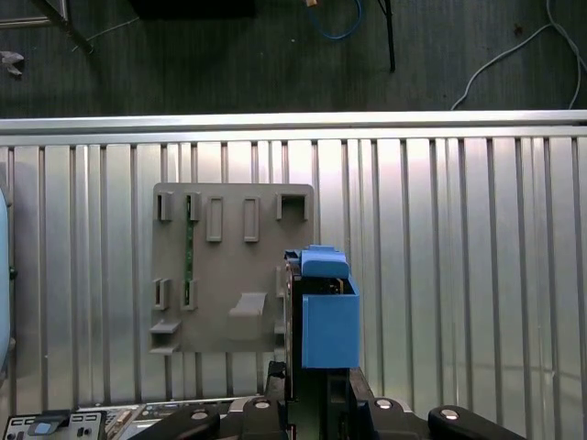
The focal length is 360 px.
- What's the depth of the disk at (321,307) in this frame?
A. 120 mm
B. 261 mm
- A.
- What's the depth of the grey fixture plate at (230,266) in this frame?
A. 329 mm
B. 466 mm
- B.
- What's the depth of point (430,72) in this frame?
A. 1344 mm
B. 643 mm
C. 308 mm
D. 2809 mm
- A.
